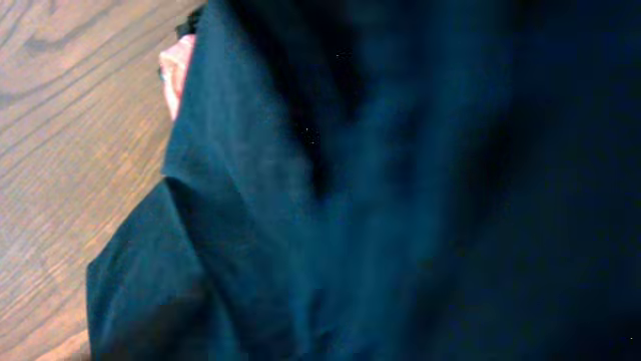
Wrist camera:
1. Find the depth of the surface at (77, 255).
34.4 cm
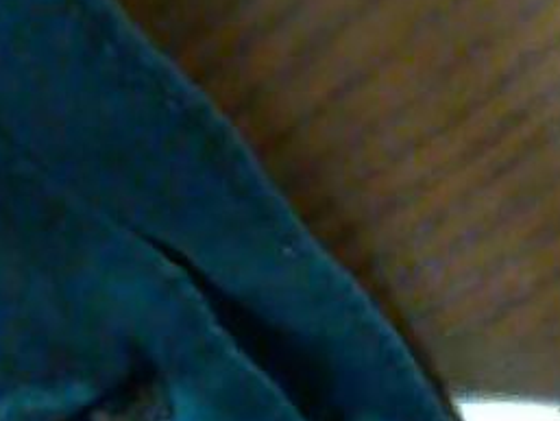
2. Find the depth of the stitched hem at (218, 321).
9.3 cm
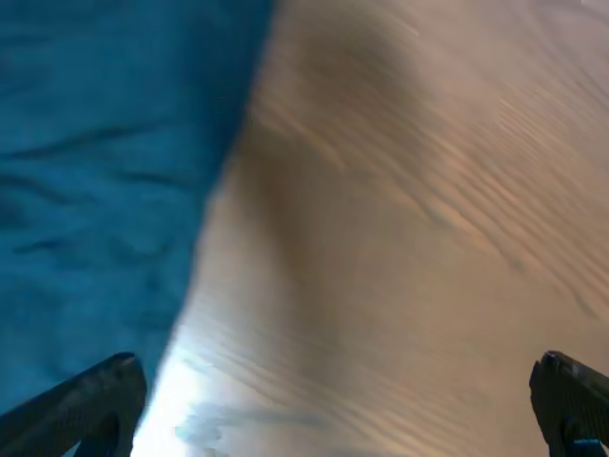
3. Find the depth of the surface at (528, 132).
36.6 cm
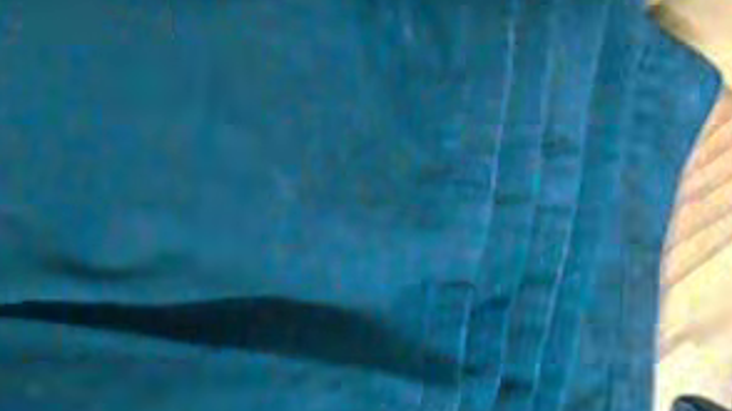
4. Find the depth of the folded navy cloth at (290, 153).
26.1 cm
